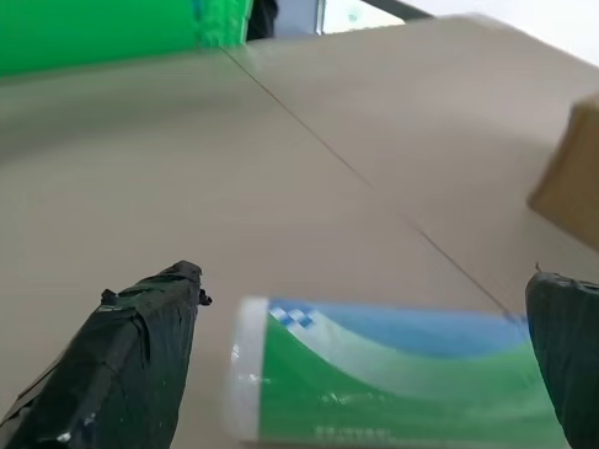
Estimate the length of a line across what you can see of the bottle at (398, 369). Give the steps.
Actual span ~ 5.2 cm
Edges: (394, 447), (402, 309)
Apparent span = sqrt((402 - 394)**2 + (447 - 309)**2) = 138 px
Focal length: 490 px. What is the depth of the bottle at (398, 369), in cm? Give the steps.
Depth = focal length * actual span / apparent span = 490 * 5.2 / 138 = 18.5 cm
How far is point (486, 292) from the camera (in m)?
0.278
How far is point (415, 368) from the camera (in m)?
0.179
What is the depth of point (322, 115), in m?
0.409
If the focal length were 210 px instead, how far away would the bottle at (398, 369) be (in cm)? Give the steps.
Depth = focal length * actual span / apparent span = 210 * 5.2 / 138 = 7.9 cm
